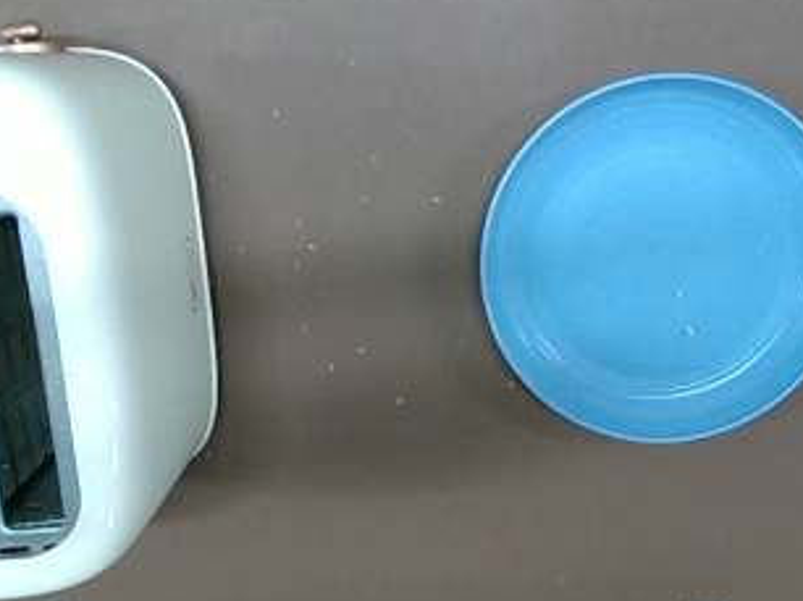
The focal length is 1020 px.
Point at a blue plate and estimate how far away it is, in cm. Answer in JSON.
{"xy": [667, 253], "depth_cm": 55.3}
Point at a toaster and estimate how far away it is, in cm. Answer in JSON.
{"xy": [22, 166], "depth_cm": 38.6}
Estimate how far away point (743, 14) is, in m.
0.537
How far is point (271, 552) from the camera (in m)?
0.586
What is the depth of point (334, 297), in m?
0.561
